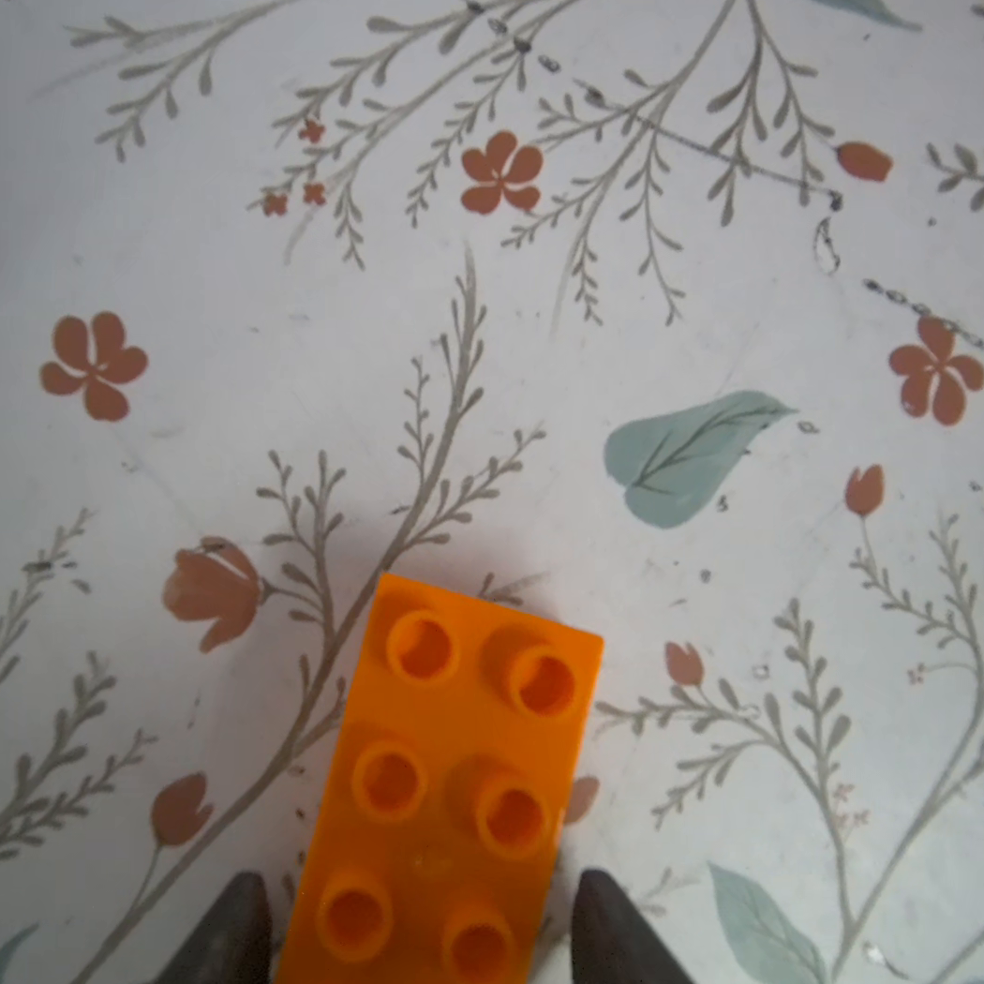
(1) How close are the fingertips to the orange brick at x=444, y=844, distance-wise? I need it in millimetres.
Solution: I'd put it at 21 millimetres.
